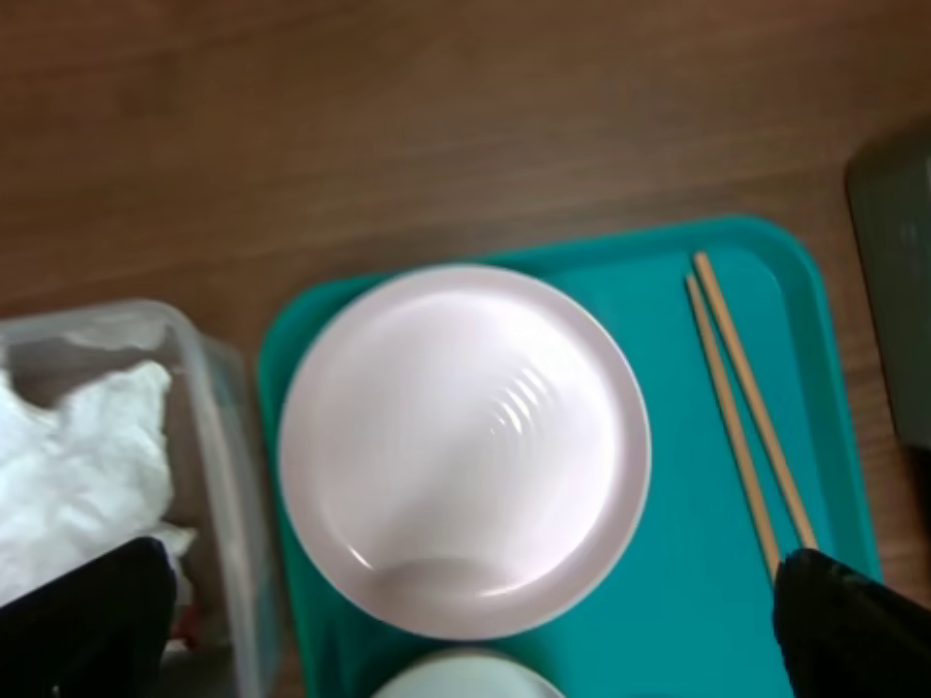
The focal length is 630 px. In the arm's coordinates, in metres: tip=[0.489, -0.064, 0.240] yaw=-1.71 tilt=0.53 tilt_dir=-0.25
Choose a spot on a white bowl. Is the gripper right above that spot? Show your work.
White bowl: at (468, 444)
Where the gripper would land: (446, 446)
Gap right in the image ≈ 0.012 m
Gap up in the image ≈ 0.001 m
Image right, in the arm's axes = (cos(yaw), sin(yaw)) = (cos(-1.71), sin(-1.71)) = (-0.139, -0.990)
Image up, in the arm's axes = (-sin(yaw), cos(yaw)) = (0.990, -0.139)
Move = gap right × image right + gap up × image up = 0.012 × (-0.139, -0.990) + 0.001 × (0.990, -0.139) = (-0.001, -0.012) m
New position = tip + move = (0.489, -0.064) + (-0.001, -0.012) = (0.488, -0.076) m
Length of the move = √((-0.001)² + (-0.012)²) = 0.012 m
Lined up (within 0.02 m)? 0.012 < 0.02, so yes
